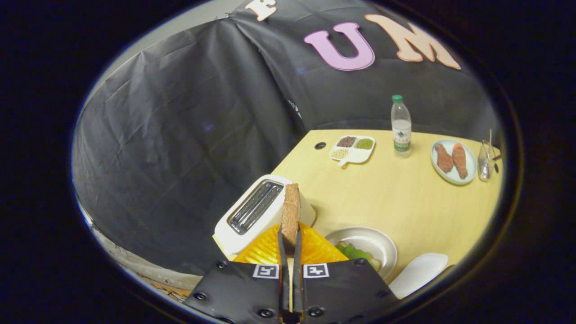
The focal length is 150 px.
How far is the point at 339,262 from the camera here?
6.7cm

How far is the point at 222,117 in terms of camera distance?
71.0 centimetres

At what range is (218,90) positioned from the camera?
64.8cm

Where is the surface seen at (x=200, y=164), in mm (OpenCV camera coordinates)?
(-490, -21, 681)

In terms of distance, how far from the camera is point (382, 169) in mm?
401

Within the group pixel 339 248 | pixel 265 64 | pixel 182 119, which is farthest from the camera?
pixel 265 64

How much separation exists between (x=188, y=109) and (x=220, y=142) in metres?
0.30

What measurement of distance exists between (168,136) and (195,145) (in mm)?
171

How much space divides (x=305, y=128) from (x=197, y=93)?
71.6 centimetres

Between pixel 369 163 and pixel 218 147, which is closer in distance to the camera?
pixel 369 163

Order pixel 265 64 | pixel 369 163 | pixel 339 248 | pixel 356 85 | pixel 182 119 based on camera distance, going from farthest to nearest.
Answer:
pixel 265 64, pixel 182 119, pixel 356 85, pixel 369 163, pixel 339 248

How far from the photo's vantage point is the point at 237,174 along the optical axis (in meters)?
0.82

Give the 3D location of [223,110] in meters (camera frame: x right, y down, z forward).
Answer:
(-0.381, -0.364, 0.703)

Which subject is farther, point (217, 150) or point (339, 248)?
point (217, 150)

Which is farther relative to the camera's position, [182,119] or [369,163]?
[182,119]

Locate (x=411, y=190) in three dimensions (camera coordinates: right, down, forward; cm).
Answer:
(32.3, 7.0, 29.8)

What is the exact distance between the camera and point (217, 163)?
2.425 feet

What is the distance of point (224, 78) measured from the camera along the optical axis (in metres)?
0.64

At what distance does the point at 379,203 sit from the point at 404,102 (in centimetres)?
49.0

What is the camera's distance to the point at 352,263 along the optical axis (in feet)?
0.21

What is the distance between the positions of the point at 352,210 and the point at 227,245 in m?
0.31

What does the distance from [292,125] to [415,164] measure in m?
0.75

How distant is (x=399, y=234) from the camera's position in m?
0.24
